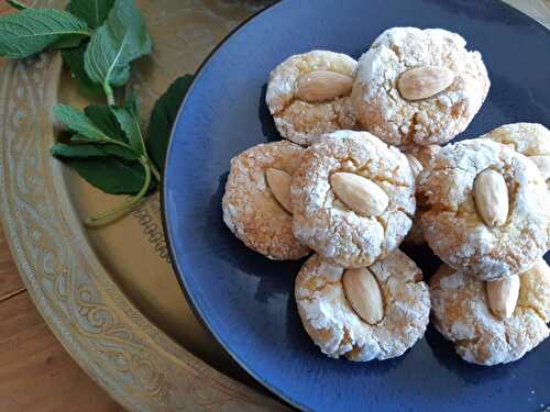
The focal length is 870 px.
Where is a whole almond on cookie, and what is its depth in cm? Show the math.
Pixel: (360, 193)
Edge pixels: (332, 177), (385, 209)
Size in pixels = √((385 − 332)² + (209 − 177)²) = 62 px
Real size ≈ 2.3 cm
Depth = focal length × real size / size in pixels = 870 × 2.3 / 62 = 32.3 cm
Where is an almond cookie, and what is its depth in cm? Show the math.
Pixel: (418, 86)
Edge pixels: (352, 98), (486, 74)
Size in pixels = √((486 − 352)² + (98 − 74)²) = 136 px
Real size ≈ 5.5 cm
Depth = focal length × real size / size in pixels = 870 × 5.5 / 136 = 35.2 cm
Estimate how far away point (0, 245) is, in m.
0.403
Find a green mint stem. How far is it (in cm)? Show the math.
Pixel: (124, 206)
Edge pixels: (89, 226), (150, 176)
Size in pixels = √((150 − 89)² + (226 − 176)²) = 79 px
Real size ≈ 3.6 cm
Depth = focal length × real size / size in pixels = 870 × 3.6 / 79 = 39.6 cm
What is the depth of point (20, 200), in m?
0.391
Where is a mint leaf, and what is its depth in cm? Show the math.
Pixel: (165, 119)
Edge pixels: (152, 159), (182, 76)
Size in pixels = √((182 − 152)² + (159 − 76)²) = 88 px
Real size ≈ 4.1 cm
Depth = focal length × real size / size in pixels = 870 × 4.1 / 88 = 40.5 cm
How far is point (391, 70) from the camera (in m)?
0.347
